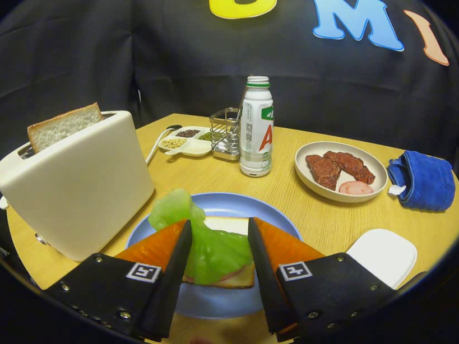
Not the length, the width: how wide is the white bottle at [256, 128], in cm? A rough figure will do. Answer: Somewhere near 6 cm.
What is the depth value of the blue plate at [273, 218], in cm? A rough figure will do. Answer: 22 cm, roughly.
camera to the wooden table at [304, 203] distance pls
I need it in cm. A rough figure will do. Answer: Roughly 28 cm.
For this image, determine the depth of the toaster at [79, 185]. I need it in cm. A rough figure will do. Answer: 16 cm from the camera.
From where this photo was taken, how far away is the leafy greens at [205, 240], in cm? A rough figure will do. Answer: 12 cm from the camera.
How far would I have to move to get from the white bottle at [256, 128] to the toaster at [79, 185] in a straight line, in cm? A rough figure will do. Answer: It's about 28 cm.
